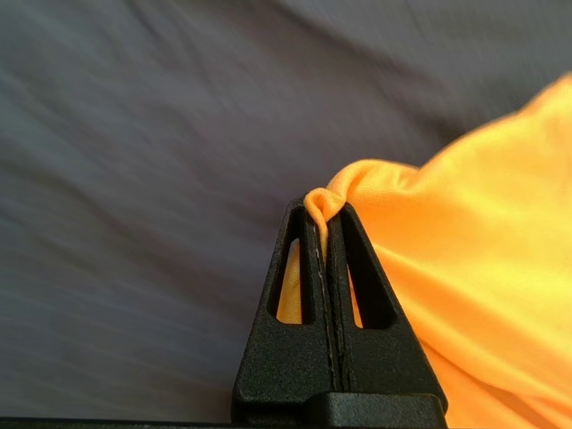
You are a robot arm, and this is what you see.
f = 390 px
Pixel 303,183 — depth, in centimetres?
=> 14.1
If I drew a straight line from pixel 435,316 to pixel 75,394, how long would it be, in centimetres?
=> 11.9
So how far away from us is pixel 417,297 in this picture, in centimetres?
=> 13.5
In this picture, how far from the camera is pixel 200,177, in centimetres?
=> 13.3
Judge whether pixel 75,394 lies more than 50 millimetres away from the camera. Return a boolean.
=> true
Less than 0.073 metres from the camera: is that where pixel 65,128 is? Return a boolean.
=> false
